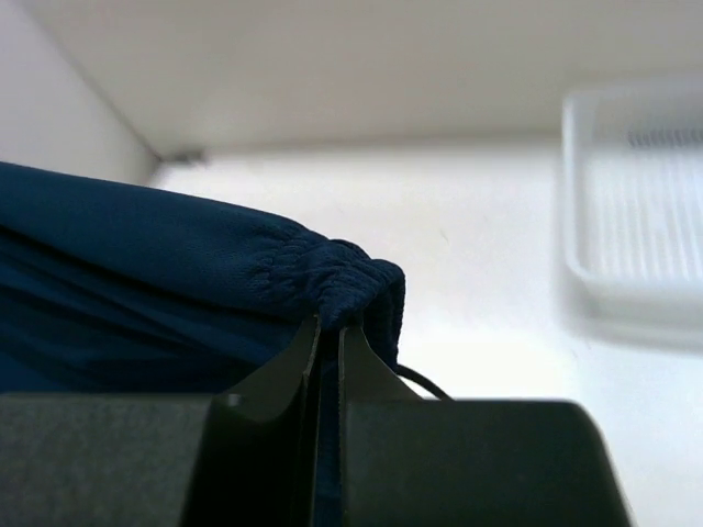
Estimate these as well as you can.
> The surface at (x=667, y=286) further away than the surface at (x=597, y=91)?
no
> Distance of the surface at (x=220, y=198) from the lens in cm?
Maybe 83 centimeters.
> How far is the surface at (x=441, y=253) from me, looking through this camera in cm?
64 centimeters.
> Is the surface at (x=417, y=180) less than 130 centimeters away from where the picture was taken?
yes
